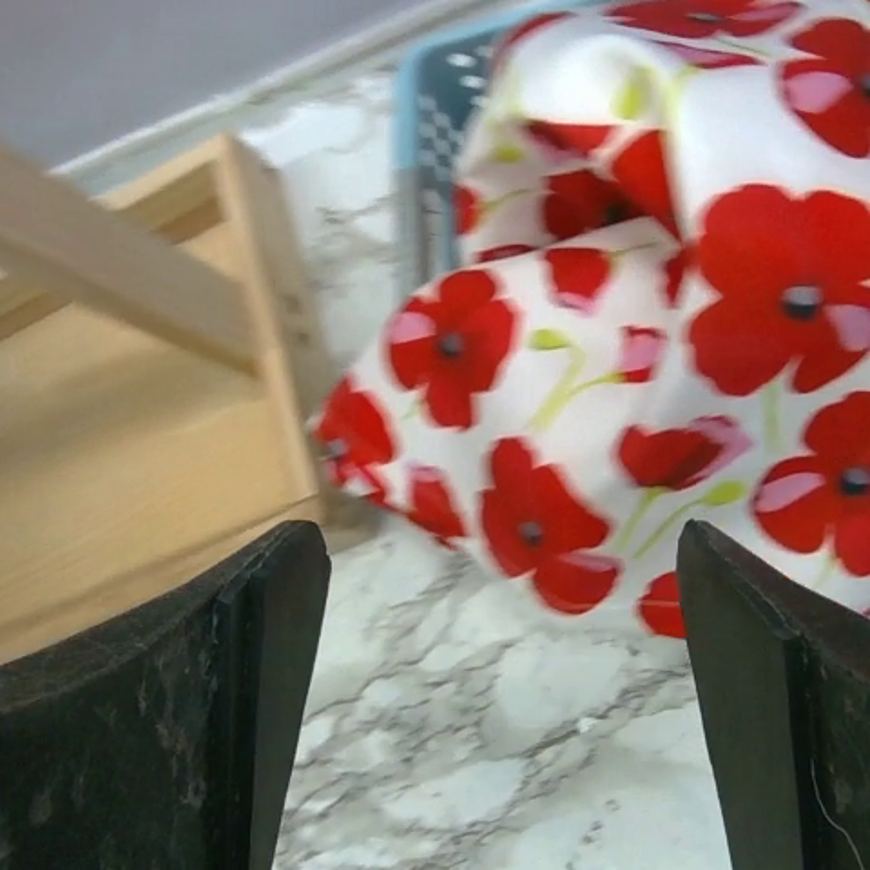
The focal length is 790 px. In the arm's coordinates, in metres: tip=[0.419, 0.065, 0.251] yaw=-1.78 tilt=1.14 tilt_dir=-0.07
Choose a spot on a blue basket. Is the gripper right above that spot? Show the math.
Blue basket: at (444, 71)
Where the gripper would land: (616, 578)
Gap right in the image ≈ -0.082 m
Gap up in the image ≈ 0.243 m
Image right, in the arm's axes = (cos(yaw), sin(yaw)) = (cos(-1.78), sin(-1.78)) = (-0.208, -0.978)
Image up, in the arm's axes = (-sin(yaw), cos(yaw)) = (0.978, -0.208)
Move = gap right × image right + gap up × image up = -0.082 × (-0.208, -0.978) + 0.243 × (0.978, -0.208) = (0.255, 0.030) m
Goal = tip + move = (0.419, 0.065) + (0.255, 0.030) = (0.674, 0.095) m
Distance to move = √(0.255² + 0.030²) = 0.257 m
Lined up (within 0.02 m)? 0.257 ≥ 0.02, so no
